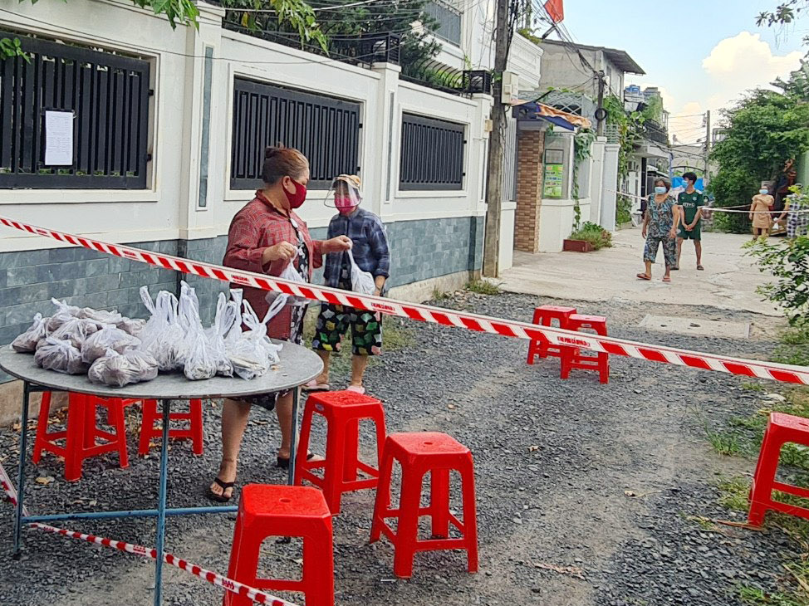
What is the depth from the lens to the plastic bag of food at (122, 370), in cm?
327.3
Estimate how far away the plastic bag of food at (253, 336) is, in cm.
363.7
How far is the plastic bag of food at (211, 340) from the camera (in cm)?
350.6
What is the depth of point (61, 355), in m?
3.480
